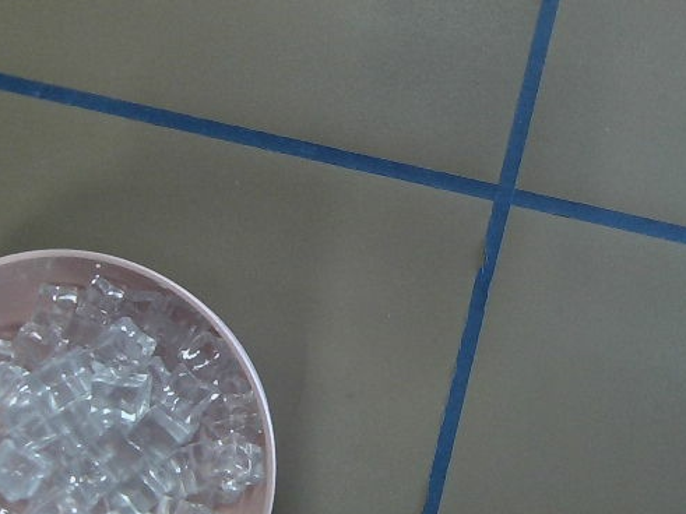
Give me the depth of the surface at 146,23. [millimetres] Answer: 400
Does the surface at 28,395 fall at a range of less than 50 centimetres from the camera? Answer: yes
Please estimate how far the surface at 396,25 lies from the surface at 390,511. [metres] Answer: 0.293
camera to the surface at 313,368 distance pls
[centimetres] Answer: 39.0
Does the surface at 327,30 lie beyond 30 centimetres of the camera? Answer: yes
